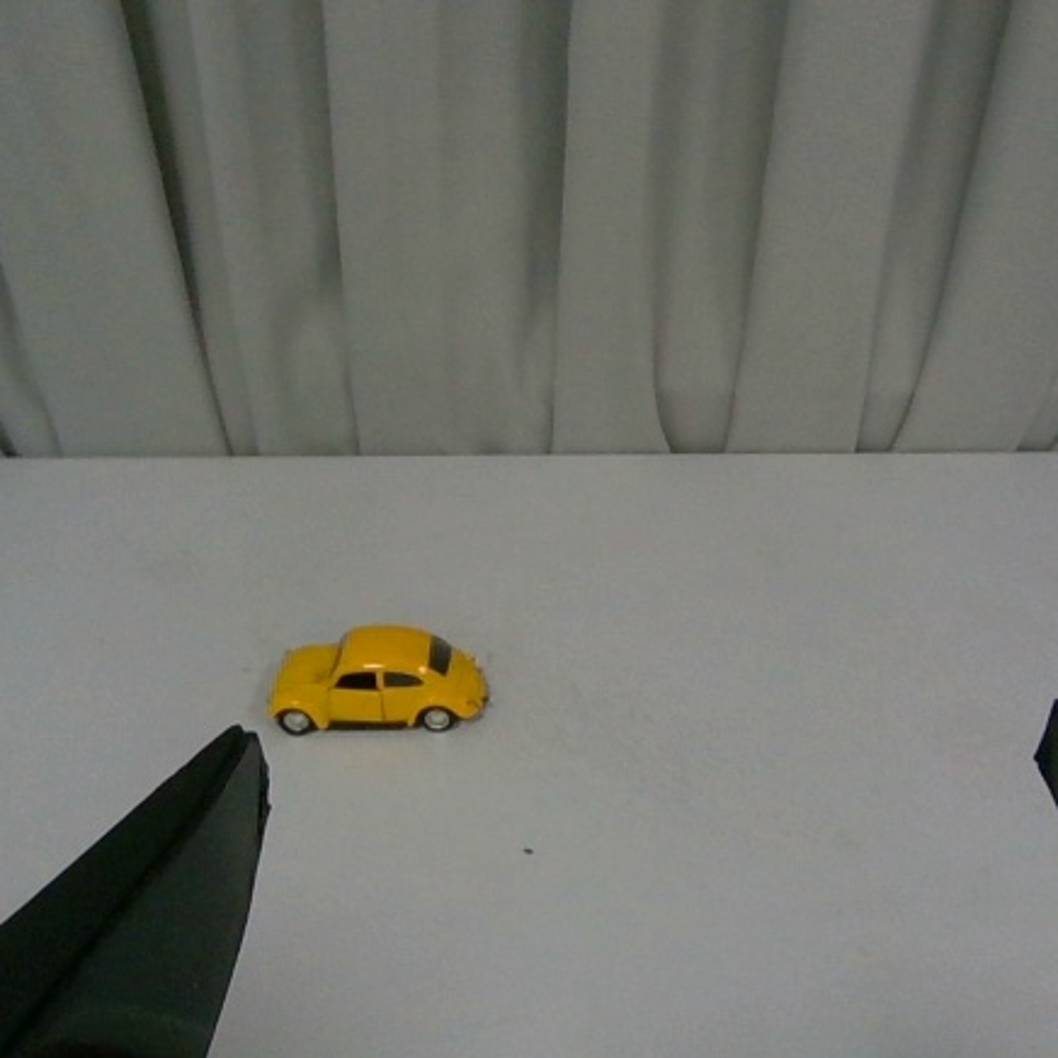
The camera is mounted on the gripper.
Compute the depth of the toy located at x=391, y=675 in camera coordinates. Roughly 0.416 metres
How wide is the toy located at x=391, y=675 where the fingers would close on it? Roughly 0.043 metres
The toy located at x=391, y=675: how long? Roughly 0.093 metres
